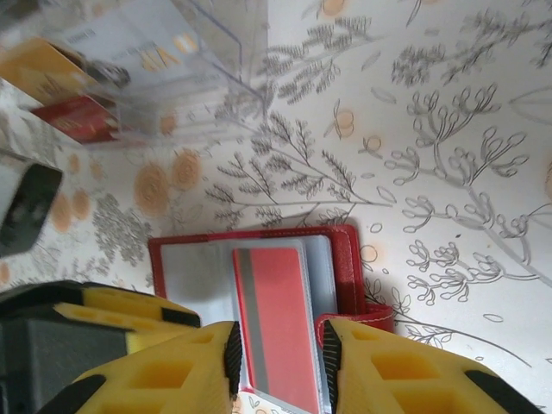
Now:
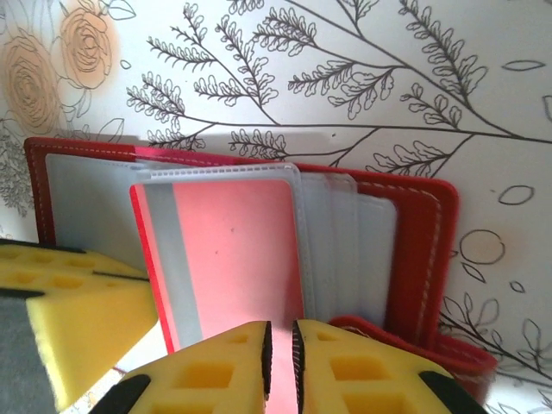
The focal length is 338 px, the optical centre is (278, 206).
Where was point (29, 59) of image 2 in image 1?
[153, 177]
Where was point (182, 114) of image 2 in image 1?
[232, 201]
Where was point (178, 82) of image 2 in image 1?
[231, 186]
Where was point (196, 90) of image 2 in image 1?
[239, 189]
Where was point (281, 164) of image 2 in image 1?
[278, 221]
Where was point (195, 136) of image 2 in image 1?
[238, 212]
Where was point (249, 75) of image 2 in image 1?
[264, 182]
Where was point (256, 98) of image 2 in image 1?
[267, 192]
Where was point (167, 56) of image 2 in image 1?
[226, 174]
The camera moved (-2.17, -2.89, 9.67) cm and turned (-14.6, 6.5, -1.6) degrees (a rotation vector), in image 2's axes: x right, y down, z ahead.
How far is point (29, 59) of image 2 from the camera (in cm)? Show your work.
In image 1: (153, 177)
Lens distortion: small
Corrected for the turn = (153, 177) rotated by (14.6, -6.5, 1.6) degrees = (100, 78)
Shift in x = 100 - 29 = 71 px
Pixels from centre = 100 - 278 = -178 px
Depth = (focal length * move right - pixels from centre * move ahead) / shift = (338 * (-2.17) - (-178) * 9.67) / 71 = (-733.46 - (-1721.26)) / 71 = 987.8 / 71 = 13.9 cm
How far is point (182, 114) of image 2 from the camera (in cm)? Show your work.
In image 1: (232, 201)
Lens distortion: small
Corrected for the turn = (232, 201) rotated by (14.6, -6.5, 1.6) degrees = (191, 109)
Shift in x = 191 - 182 = 9 px, too small to triangulate
Depth ~ 10.6 cm
